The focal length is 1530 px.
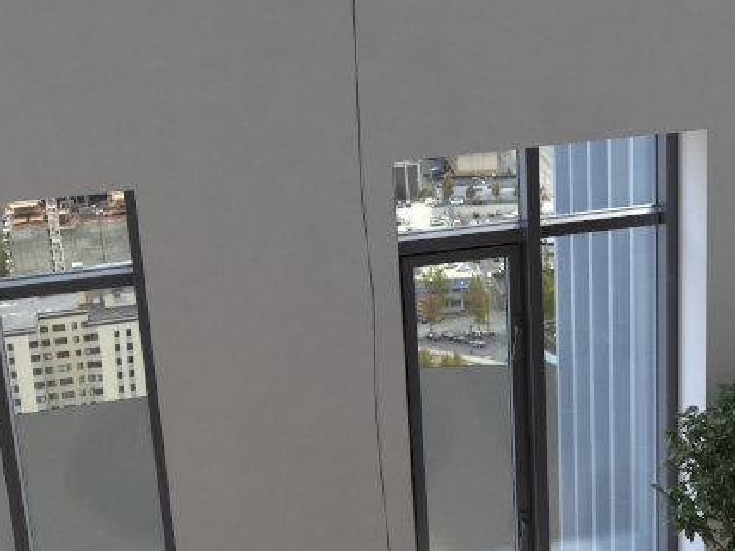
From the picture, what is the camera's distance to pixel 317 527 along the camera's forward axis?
257 inches

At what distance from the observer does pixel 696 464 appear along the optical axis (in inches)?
256

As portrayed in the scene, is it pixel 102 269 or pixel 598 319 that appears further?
pixel 598 319

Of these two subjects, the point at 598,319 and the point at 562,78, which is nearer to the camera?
the point at 562,78

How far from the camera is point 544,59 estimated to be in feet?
19.4

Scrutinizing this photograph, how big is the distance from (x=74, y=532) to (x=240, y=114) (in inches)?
86.3

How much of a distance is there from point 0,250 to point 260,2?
5.22 feet

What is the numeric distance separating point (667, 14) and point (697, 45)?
0.19 metres

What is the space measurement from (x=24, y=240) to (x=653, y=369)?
2865mm

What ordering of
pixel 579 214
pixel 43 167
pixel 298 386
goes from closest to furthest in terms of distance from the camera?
pixel 43 167
pixel 298 386
pixel 579 214

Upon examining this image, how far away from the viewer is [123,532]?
22.7 feet

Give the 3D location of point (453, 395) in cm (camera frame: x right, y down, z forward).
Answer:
(39, 53, 692)

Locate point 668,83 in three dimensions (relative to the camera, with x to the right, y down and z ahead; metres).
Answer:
(1.21, -0.77, 6.03)

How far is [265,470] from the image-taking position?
6.39 meters

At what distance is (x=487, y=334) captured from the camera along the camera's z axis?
684 cm

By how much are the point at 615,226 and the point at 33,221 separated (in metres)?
2.48

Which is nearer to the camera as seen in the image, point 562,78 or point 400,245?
point 562,78

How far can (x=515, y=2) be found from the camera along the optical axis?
5808 millimetres

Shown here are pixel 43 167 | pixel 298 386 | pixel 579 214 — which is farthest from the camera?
pixel 579 214

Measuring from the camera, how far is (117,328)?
6557 mm

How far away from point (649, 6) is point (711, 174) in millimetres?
776

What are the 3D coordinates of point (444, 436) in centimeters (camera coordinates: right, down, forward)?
(35, 72, 699)

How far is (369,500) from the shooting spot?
651 cm
